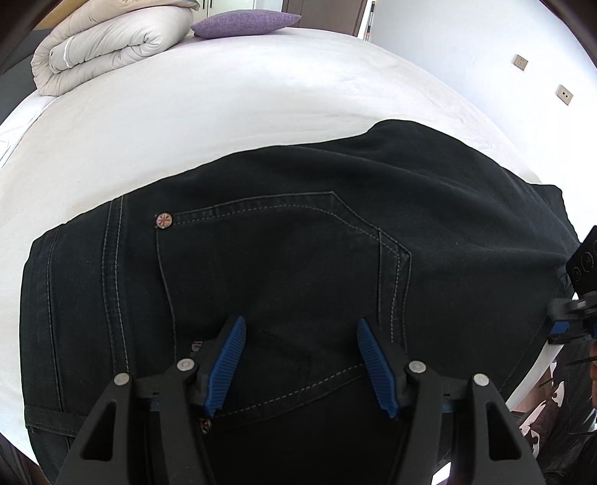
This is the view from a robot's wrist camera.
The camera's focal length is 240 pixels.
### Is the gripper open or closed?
It is open.

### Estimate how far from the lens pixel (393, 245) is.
about 153 mm

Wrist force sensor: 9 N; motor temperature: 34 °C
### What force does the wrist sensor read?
9 N

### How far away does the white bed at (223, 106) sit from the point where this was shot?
about 271 mm

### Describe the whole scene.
A dark garment with stitched seams and metal rivets is spread out in front of the gripper on a white surface that looks like a bed. Folded bedding and a cushion lie at the far end. A pale wall with two small square plates is on the right.

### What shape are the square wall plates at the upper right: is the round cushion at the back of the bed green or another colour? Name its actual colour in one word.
Purple

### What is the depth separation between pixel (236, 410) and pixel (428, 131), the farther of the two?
about 128 mm

